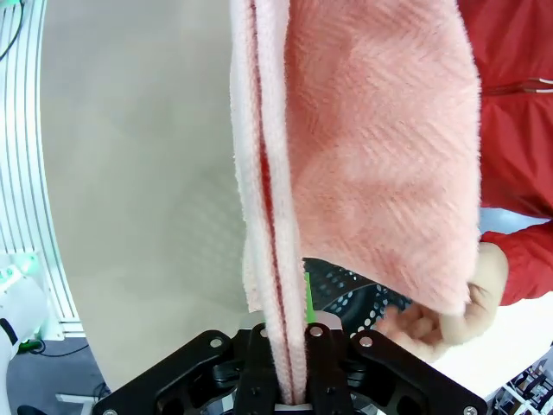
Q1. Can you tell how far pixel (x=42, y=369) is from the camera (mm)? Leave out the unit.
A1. 1412

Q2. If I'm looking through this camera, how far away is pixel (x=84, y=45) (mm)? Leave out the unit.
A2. 386

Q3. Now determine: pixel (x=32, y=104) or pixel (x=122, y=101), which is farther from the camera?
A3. pixel (x=32, y=104)

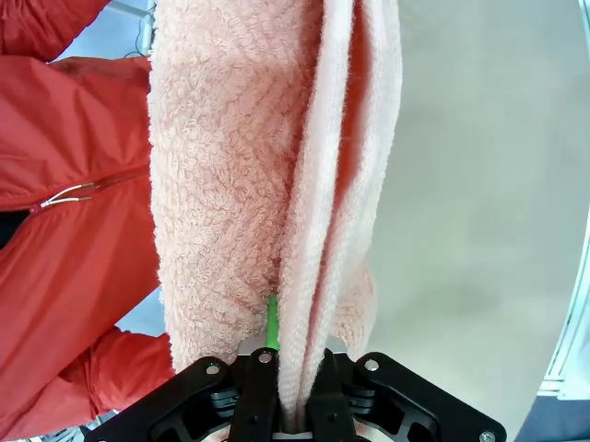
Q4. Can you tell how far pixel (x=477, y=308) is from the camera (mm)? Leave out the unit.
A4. 466

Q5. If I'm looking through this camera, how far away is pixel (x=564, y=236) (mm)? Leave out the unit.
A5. 391

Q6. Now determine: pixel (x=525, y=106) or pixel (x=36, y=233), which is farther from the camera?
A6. pixel (x=525, y=106)

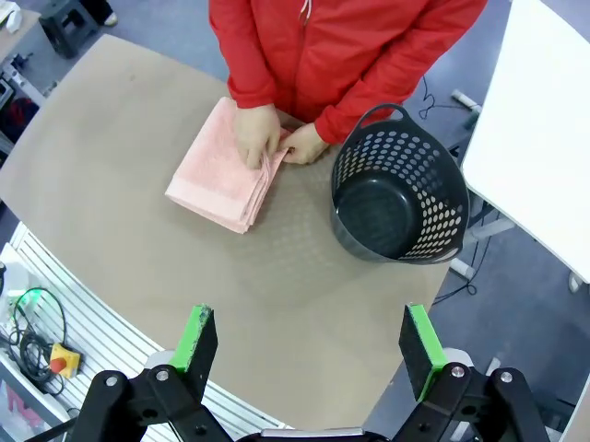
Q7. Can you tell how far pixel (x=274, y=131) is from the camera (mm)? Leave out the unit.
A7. 626

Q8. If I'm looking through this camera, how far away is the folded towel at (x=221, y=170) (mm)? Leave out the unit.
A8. 660

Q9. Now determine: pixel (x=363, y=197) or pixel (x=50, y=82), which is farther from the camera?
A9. pixel (x=50, y=82)

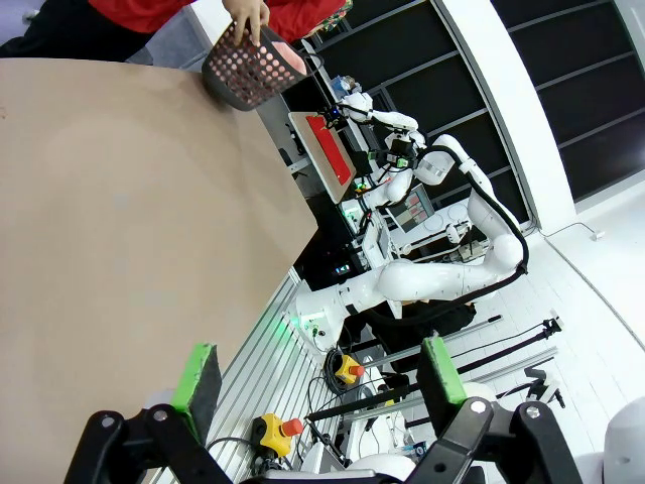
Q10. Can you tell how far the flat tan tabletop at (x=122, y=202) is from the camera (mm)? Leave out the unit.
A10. 496

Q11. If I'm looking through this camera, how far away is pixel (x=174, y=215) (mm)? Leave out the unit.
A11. 606

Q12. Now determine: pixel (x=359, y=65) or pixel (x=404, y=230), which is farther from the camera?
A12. pixel (x=359, y=65)

